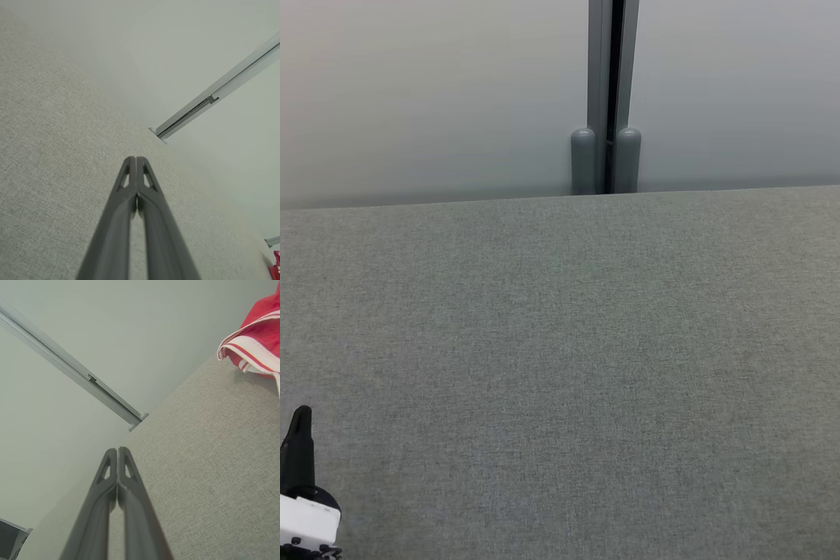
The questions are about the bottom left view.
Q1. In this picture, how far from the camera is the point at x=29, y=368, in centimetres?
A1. 66.7 centimetres

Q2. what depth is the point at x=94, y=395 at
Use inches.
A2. 29.5 inches

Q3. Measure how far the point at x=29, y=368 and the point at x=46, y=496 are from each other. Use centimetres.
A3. 68.9 centimetres

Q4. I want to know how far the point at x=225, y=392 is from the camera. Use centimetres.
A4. 30.4 centimetres

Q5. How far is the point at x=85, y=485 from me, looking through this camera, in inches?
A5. 18.9 inches

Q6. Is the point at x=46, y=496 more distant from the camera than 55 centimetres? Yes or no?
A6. yes

